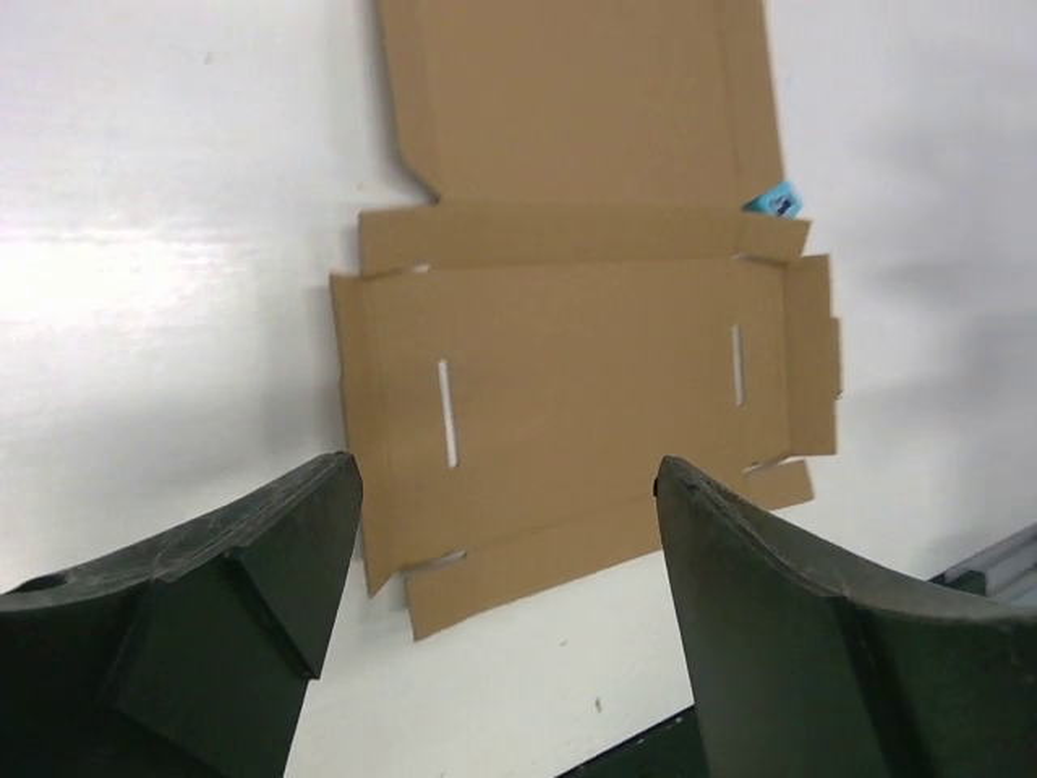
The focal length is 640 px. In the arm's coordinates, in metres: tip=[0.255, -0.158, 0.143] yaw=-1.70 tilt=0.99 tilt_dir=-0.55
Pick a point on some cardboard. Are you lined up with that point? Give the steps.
Cardboard: at (603, 320)
Going straight down, the gripper lands at: (345, 427)
Gap right in the image ≈ 0.137 m
Gap up in the image ≈ 0.052 m
Image right, in the arm's axes = (cos(yaw), sin(yaw)) = (cos(-1.70), sin(-1.70)) = (-0.129, -0.992)
Image up, in the arm's axes = (-sin(yaw), cos(yaw)) = (0.992, -0.129)
Move = gap right · image right + gap up · image up = 0.137 · (-0.129, -0.992) + 0.052 · (0.992, -0.129) = (0.034, -0.143) m
Goal = tip + move = (0.255, -0.158) + (0.034, -0.143) = (0.289, -0.301) m
Length of the move = √(0.034² + (-0.143)²) = 0.147 m
Lined up (within 0.02 m)? 0.147 ≥ 0.02, so no
